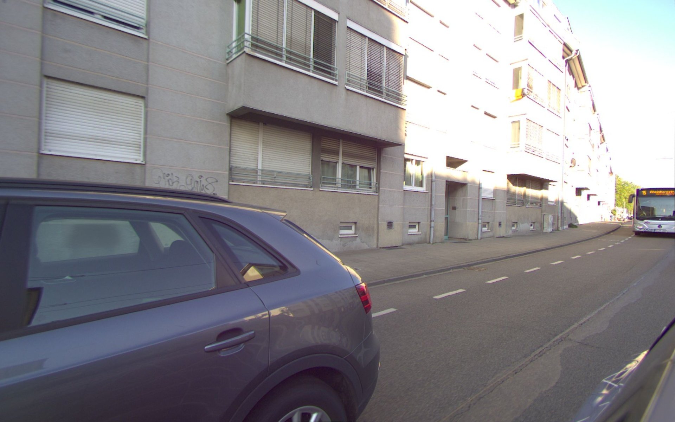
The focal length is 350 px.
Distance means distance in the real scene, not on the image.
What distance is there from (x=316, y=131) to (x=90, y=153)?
5473 mm

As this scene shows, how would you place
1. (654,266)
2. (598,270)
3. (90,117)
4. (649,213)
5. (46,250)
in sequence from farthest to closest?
(649,213)
(654,266)
(598,270)
(90,117)
(46,250)

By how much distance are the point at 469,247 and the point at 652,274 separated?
512 centimetres

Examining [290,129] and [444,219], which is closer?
[290,129]

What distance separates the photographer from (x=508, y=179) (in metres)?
18.7

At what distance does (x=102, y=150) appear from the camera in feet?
22.1

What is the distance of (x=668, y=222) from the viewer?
20.5 meters

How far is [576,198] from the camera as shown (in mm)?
29573

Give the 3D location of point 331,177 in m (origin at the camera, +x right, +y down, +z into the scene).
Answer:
(-0.04, -0.88, 10.87)

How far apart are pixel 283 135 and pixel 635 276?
883 cm

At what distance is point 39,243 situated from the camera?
1407mm

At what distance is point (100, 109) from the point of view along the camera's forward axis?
6675 mm

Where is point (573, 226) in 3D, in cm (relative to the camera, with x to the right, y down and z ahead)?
(1799, 139, 2607)

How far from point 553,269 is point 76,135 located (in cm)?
1077

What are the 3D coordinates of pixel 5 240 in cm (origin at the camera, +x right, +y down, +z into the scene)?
(-123, 12, 131)

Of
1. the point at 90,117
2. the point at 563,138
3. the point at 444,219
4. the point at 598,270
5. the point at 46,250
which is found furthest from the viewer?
the point at 563,138

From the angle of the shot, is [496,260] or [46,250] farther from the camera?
[496,260]

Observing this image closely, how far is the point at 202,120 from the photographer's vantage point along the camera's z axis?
7856mm

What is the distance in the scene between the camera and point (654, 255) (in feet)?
37.5

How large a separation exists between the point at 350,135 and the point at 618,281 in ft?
24.4

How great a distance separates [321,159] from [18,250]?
30.0 ft

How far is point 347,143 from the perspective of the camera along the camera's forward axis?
10980mm
